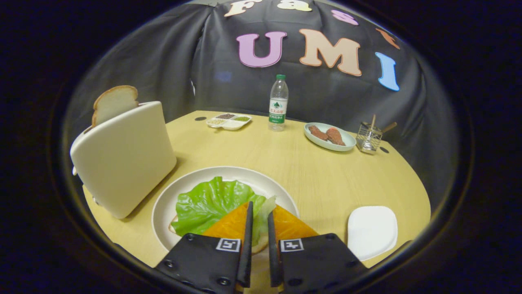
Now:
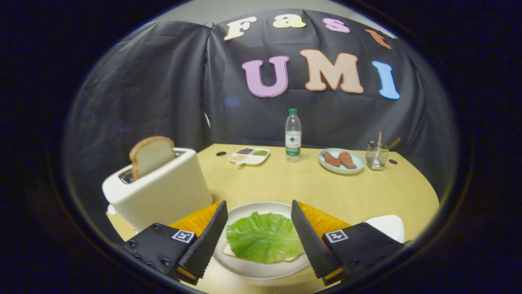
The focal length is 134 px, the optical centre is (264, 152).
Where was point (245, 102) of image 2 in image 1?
[234, 72]
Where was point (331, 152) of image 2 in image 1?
[319, 126]
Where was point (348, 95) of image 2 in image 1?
[344, 76]
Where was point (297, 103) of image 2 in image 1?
[288, 74]
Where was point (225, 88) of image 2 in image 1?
[216, 58]
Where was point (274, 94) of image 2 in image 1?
[265, 65]
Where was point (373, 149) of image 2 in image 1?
[365, 131]
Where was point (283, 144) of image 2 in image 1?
[267, 113]
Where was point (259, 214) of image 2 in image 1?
[223, 180]
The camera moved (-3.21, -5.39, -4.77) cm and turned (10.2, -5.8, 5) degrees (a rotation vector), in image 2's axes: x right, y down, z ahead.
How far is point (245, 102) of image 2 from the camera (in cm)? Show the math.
Same point in image 1: (234, 72)
Lens distortion: too large to triangulate
Depth ~ 87.7 cm
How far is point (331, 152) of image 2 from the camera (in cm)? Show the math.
Same point in image 1: (319, 126)
Lens distortion: too large to triangulate
Depth ~ 60.2 cm
